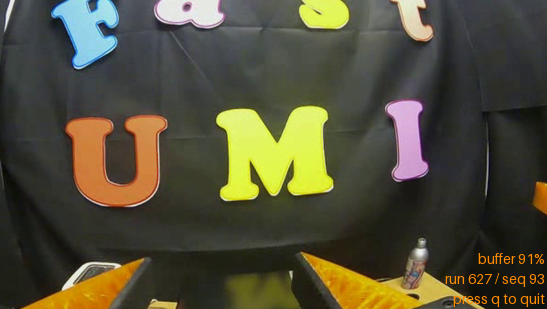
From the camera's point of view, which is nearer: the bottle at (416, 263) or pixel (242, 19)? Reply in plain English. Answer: When the bottle at (416, 263) and pixel (242, 19) are compared by distance to the camera, the closer is the bottle at (416, 263).
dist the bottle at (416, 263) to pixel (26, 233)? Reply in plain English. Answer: distance from the bottle at (416, 263) to pixel (26, 233) is roughly 114.6 cm
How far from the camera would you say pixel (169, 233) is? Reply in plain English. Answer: The photo places pixel (169, 233) at a depth of 74.1 cm.
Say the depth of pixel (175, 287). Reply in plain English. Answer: The depth of pixel (175, 287) is 73.3 cm.
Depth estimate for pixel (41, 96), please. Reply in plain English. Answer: The depth of pixel (41, 96) is 64.8 cm.
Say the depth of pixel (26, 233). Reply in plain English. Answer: The camera's distance to pixel (26, 233) comes out to 63.1 cm.
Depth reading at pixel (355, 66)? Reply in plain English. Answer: Pixel (355, 66) sits 91.3 cm from the camera.
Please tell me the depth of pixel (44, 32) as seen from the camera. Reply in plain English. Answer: The z-distance from the camera to pixel (44, 32) is 64.9 cm.
